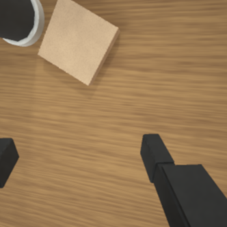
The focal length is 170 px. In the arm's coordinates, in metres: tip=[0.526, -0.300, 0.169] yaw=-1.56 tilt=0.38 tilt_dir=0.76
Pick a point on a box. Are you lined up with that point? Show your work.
Box: pixel (77, 40)
Where the gripper would land: (119, 98)
Error right in the image ≈ -0.064 m
Error up in the image ≈ 0.092 m
Image right, in the arm's axes = (cos(yaw), sin(yaw)) = (cos(-1.56), sin(-1.56)) = (0.011, -1.000)
Image up, in the arm's axes = (-sin(yaw), cos(yaw)) = (1.000, 0.011)
Move = error right × image right + error up × image up = -0.064 × (0.011, -1.000) + 0.092 × (1.000, 0.011) = (0.091, 0.065) m
New position = tip + move = (0.526, -0.300) + (0.091, 0.065) = (0.617, -0.235) m
Distance to move = √(0.091² + 0.065²) = 0.112 m
Lined up (within 0.02 m)? 0.112 ≥ 0.02, so no
